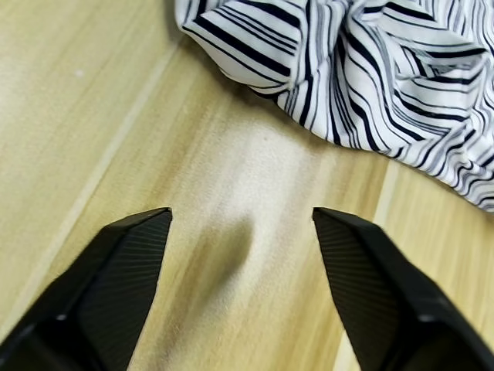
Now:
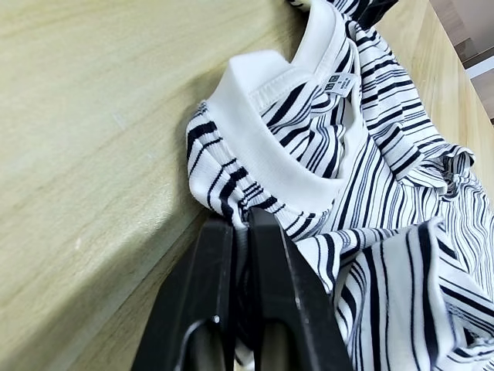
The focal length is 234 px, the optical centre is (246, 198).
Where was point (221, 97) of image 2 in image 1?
out of view
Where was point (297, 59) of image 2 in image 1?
out of view
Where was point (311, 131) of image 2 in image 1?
out of view
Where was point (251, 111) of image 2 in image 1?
out of view
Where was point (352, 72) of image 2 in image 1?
out of view
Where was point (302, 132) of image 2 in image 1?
out of view
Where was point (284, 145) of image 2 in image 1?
out of view
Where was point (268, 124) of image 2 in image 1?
out of view
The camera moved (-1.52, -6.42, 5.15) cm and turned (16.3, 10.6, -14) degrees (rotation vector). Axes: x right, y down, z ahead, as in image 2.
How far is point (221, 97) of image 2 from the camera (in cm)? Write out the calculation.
Match in image 1: out of view, so can't triangulate
Depth ≈ 9.8 cm
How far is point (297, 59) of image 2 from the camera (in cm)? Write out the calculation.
Match in image 1: out of view, so can't triangulate
Depth ≈ 14.6 cm
